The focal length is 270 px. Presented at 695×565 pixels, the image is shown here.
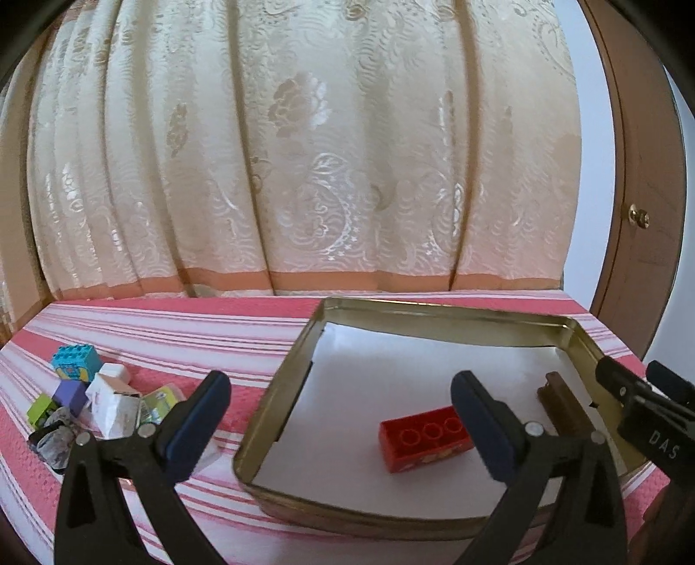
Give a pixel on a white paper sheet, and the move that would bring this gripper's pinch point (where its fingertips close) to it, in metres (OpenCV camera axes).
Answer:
(391,373), offset (0.046, 0.033, 0.098)

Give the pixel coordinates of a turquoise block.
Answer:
(75,360)

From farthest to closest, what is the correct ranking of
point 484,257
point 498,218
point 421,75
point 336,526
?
point 484,257 → point 498,218 → point 421,75 → point 336,526

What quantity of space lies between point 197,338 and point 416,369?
0.819 ft

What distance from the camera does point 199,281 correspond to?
15.60 inches

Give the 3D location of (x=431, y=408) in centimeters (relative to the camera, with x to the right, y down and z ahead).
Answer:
(7.3, 8.9, 19.2)

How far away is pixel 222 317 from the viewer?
1.079ft

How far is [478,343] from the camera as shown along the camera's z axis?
0.834ft

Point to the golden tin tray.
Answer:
(442,311)

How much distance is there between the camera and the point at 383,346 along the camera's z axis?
260mm

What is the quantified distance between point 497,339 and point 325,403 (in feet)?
0.623

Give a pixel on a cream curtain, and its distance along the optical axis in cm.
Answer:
[303, 152], 29.1 cm

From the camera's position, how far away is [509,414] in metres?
0.068

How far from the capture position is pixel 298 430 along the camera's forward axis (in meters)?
0.177

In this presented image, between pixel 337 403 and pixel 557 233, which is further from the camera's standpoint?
pixel 557 233

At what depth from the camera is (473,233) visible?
0.332m

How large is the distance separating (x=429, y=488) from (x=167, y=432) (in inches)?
5.95

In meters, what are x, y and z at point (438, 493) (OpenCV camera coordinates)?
(0.062, 0.123, 0.125)

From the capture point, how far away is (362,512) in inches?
3.35

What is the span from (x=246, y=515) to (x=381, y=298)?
315mm

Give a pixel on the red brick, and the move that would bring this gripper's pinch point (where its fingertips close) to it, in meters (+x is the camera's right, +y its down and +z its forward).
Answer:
(423,437), offset (0.053, 0.054, 0.016)

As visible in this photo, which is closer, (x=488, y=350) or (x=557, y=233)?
(x=488, y=350)
